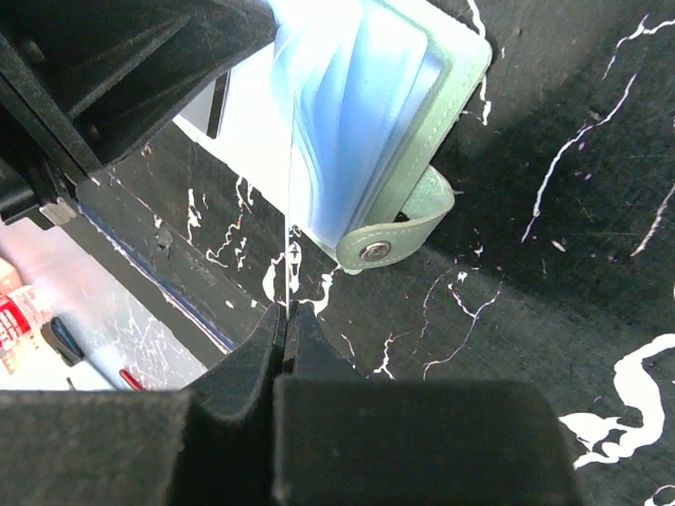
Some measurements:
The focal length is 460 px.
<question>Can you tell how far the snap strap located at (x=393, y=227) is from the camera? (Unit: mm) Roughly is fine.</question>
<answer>135</answer>
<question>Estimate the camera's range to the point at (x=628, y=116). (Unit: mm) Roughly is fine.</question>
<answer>116</answer>
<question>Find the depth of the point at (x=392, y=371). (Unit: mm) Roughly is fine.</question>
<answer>221</answer>
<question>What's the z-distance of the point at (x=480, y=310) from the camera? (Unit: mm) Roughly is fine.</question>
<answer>172</answer>
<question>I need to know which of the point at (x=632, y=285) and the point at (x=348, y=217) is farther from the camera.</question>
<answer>point at (x=348, y=217)</answer>
